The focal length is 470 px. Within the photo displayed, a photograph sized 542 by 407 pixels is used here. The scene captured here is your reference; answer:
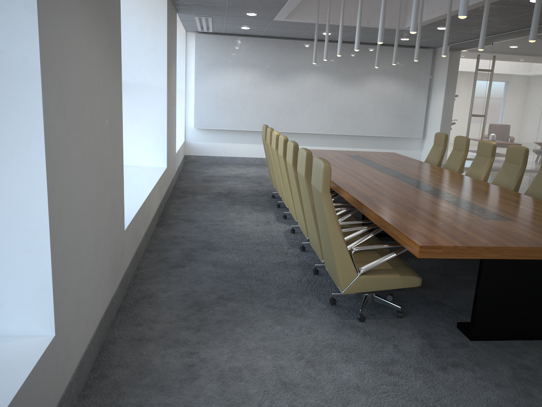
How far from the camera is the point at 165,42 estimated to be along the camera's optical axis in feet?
25.8

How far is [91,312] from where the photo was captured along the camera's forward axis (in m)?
3.29

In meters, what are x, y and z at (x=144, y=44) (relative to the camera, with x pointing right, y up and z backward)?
(-2.11, 2.65, -7.83)

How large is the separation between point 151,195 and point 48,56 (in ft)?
13.3

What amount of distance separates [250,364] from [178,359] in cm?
53

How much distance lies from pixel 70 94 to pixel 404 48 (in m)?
12.1

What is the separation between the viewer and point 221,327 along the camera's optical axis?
3957mm

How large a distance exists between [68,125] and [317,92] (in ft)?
36.2

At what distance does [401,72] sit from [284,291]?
10.3 m

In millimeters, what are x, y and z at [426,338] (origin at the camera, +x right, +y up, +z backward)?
(1311, -1133, -3948)

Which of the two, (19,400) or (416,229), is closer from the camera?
(19,400)

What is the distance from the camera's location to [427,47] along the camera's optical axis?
1323cm

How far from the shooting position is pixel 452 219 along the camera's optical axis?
14.2ft

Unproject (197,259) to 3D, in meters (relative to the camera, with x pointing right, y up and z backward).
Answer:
(-0.87, -0.66, -5.53)

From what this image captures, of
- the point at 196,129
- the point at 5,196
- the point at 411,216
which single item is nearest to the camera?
the point at 5,196

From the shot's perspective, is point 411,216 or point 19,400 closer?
point 19,400

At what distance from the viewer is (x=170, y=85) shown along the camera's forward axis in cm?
867

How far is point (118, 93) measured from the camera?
4.01 metres

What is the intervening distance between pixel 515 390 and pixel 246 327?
2.06m

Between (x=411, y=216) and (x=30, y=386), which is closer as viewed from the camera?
(x=30, y=386)

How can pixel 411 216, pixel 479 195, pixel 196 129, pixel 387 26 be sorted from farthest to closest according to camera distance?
pixel 196 129 → pixel 387 26 → pixel 479 195 → pixel 411 216

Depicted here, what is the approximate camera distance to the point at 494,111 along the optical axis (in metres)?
10.4

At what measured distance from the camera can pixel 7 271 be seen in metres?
2.42
